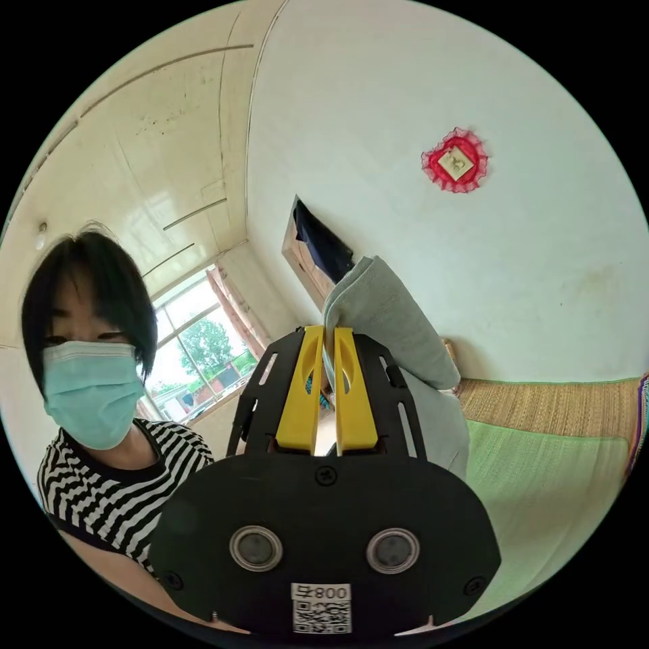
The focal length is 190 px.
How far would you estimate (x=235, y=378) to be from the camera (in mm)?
2577

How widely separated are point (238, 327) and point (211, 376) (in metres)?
0.893

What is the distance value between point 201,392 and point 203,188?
2.671m

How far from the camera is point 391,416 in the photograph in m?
0.065

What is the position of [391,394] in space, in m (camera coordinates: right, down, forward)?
(0.027, 0.028, 0.073)

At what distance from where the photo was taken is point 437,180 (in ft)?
1.339

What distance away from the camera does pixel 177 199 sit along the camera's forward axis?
1090mm

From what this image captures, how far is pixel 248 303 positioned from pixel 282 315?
50.2 centimetres

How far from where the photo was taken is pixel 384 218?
668mm

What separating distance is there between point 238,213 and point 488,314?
2412 mm

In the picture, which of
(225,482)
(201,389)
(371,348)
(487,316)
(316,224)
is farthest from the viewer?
(201,389)

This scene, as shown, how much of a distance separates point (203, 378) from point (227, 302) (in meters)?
1.212

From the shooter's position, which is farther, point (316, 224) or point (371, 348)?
point (316, 224)

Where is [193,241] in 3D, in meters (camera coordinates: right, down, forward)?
(-1.598, -1.019, 1.766)

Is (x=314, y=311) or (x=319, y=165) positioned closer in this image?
(x=319, y=165)

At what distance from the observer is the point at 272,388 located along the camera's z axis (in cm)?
7.5

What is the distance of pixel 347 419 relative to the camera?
0.066 m

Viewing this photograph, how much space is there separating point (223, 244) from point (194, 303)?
3.374ft

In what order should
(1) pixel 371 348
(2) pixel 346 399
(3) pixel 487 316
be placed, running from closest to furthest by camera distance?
(2) pixel 346 399, (1) pixel 371 348, (3) pixel 487 316

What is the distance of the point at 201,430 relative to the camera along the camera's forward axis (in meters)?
2.088

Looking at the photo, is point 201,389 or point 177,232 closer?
point 177,232

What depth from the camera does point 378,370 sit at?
8.4 centimetres

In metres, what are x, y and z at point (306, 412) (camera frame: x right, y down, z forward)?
(-0.008, 0.032, 0.067)
